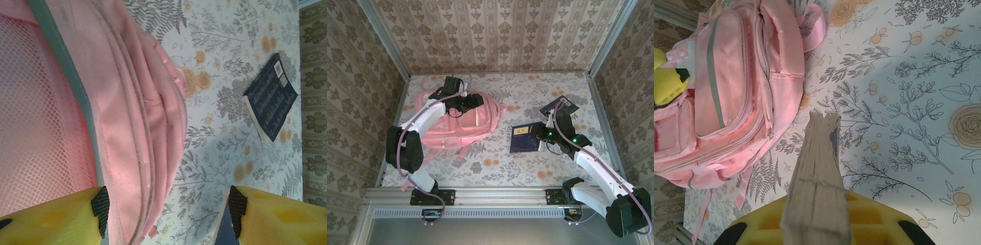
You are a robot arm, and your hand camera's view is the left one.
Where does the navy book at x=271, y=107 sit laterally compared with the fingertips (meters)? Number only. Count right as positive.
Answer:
0.239
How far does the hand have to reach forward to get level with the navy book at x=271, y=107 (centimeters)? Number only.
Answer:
35.4
